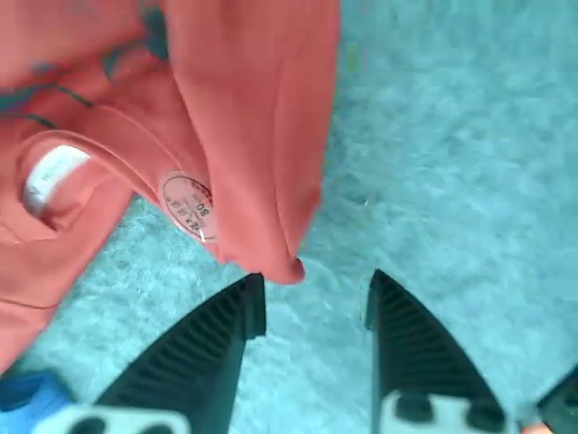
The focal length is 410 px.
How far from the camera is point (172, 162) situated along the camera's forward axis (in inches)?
6.82

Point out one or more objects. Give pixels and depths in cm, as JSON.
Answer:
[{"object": "neck tag", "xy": [54, 176], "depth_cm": 19.2}]

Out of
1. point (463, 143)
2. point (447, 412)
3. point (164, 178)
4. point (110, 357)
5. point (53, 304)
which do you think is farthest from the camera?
point (110, 357)

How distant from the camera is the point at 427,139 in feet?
0.645

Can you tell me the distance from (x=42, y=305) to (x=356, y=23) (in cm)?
20.9

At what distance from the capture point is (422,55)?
0.606 ft

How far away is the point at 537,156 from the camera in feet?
0.649

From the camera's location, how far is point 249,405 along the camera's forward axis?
253mm

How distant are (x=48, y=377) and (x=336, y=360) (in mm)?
171

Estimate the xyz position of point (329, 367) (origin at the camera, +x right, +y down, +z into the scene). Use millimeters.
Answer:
(25, 89, 242)

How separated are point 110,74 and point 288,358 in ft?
0.579

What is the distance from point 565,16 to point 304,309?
0.613ft

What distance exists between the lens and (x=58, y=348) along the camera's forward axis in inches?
9.54

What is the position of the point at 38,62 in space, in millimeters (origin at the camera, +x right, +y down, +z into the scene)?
(-113, -70, 185)

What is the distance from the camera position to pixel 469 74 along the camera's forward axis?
0.612 feet

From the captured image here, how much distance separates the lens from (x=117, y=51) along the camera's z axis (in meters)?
0.183

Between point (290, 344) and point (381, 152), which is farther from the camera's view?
point (290, 344)

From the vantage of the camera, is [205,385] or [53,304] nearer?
[205,385]
